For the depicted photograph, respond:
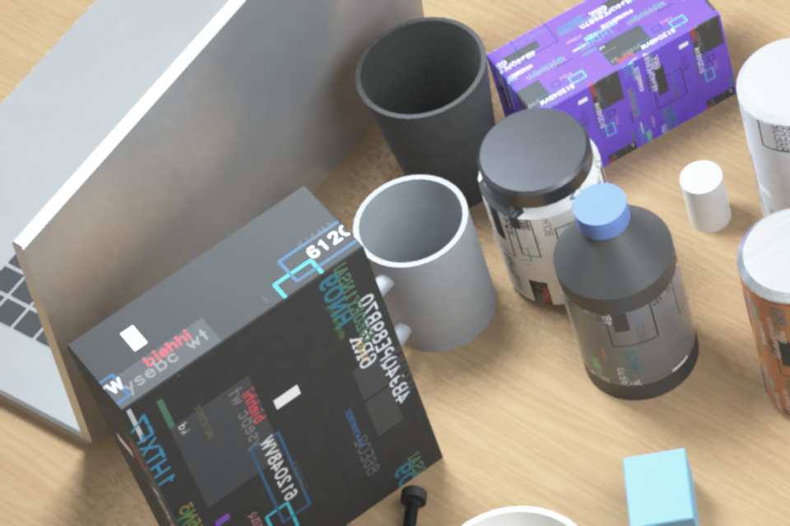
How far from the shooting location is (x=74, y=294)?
5.909 ft

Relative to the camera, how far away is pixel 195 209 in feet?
6.155

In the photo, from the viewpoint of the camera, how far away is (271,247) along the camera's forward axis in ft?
5.617

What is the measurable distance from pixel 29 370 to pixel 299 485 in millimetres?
239

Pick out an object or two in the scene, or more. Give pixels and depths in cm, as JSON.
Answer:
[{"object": "cylinder", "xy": [705, 196], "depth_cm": 188.4}]

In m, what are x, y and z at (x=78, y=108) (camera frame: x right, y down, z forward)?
(-0.206, -0.101, 2.076)

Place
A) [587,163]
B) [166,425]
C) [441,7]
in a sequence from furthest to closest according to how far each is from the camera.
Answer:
[441,7] > [587,163] > [166,425]

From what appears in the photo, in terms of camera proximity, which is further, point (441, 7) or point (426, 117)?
point (441, 7)

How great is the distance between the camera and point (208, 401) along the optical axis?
1702 mm

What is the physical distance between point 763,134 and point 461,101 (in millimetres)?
185

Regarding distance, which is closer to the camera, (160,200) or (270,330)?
(270,330)

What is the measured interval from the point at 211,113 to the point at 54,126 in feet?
0.854

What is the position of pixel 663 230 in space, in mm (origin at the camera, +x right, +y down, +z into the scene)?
(150, -18, 1787)

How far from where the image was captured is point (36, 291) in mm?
1766

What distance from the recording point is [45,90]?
2.092m

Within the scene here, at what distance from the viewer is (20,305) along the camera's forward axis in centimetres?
198.1

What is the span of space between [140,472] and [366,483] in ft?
0.464

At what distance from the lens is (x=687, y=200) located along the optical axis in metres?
1.895
